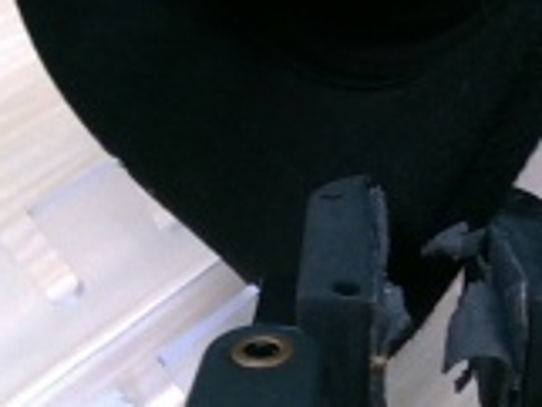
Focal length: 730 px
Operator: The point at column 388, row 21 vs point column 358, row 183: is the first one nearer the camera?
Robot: No
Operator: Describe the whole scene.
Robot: A large, smooth black object with a curved edge fills much of the upper part of the view. Dark gripper fingers with torn, peeling covering reach in from the bottom right. Behind them is a pale surface, with a whitish object that has slot-like openings on the left.
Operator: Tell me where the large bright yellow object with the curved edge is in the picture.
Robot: The large object with the curved edge is black, not yellow, and it fills much of the upper part of the picture.
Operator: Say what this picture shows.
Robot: It shows a close-up of dark gripper fingers with a torn covering in front of a large black object, with a pale surface behind.
